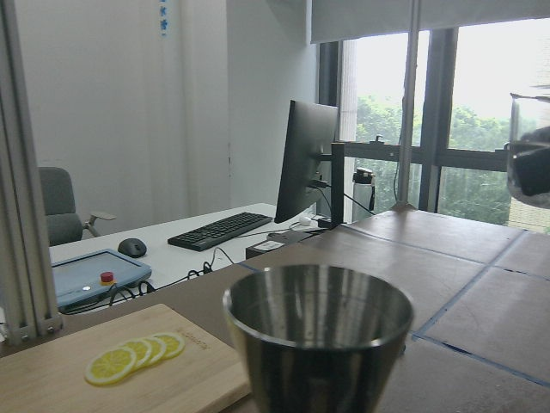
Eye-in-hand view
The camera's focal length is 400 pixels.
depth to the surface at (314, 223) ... 1.6 meters
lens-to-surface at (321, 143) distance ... 1.3 meters
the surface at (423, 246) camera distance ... 1.0 meters
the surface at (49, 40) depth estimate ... 2.2 meters
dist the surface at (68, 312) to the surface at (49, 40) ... 2.0 meters
